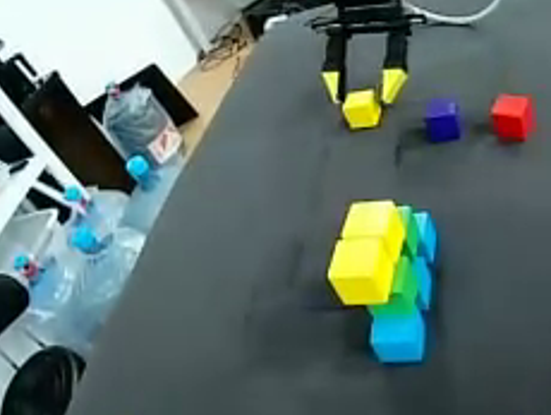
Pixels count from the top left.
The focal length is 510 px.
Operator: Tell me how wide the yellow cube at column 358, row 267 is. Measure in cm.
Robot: 4.0
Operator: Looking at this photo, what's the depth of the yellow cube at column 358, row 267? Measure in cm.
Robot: 30.5
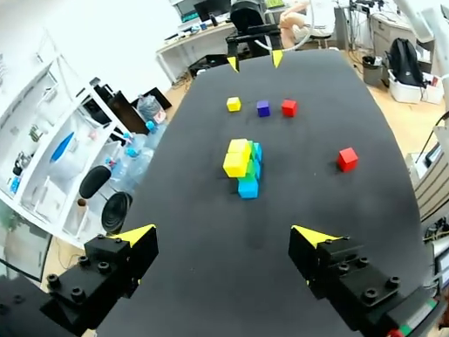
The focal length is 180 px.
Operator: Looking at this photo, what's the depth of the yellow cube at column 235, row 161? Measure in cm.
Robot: 30.1
